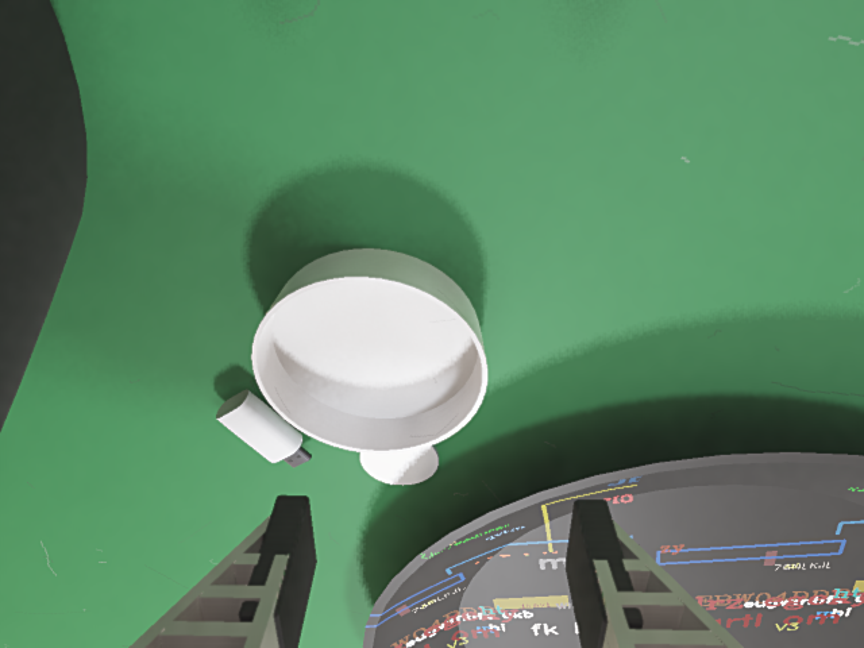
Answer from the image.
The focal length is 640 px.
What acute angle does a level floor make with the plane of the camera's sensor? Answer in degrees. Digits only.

38

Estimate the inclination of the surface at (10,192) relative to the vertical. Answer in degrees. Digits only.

13

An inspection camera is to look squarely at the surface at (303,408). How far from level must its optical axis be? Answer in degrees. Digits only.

6

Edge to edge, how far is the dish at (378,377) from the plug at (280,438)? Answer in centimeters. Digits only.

1.3

